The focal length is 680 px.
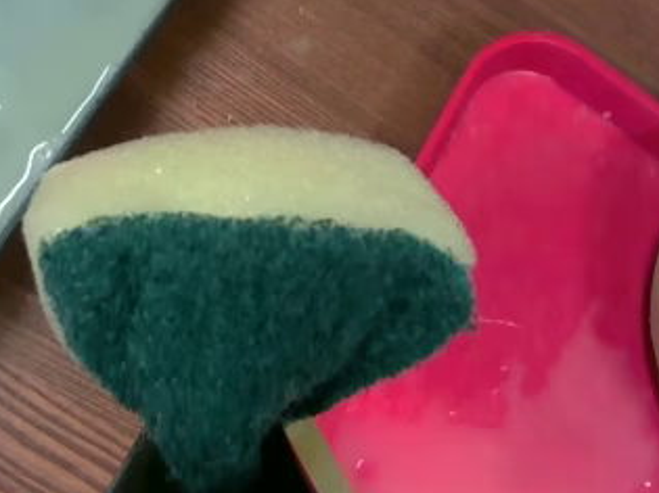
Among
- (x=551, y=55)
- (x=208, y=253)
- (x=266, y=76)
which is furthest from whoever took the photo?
(x=551, y=55)

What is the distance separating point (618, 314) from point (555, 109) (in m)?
0.102

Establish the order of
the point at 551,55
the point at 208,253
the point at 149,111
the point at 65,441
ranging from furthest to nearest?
1. the point at 551,55
2. the point at 149,111
3. the point at 65,441
4. the point at 208,253

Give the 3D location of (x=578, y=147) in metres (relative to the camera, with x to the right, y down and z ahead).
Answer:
(0.119, -0.049, 0.351)

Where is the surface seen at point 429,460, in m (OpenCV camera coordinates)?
(0.041, 0.091, 0.307)

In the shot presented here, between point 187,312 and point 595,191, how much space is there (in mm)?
319

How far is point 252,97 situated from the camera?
0.298 meters

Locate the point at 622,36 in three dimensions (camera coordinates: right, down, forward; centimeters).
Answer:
(15.0, -11.0, 37.4)

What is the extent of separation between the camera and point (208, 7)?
296 millimetres

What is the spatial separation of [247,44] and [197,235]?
0.831ft

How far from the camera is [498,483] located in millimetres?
317

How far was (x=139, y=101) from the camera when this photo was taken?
0.280m

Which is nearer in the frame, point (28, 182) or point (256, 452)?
point (256, 452)

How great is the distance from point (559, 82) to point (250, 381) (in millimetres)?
318

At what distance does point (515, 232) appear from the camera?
33.4 cm

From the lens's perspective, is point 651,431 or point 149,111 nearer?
point 149,111

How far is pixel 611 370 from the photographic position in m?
0.343

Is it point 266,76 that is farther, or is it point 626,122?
point 626,122

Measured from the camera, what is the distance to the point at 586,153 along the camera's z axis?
0.353 m

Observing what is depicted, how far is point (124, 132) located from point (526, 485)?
0.233m

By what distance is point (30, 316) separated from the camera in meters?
0.255

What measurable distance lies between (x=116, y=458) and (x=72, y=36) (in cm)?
17.4

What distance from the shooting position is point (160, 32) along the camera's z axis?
28.7 cm
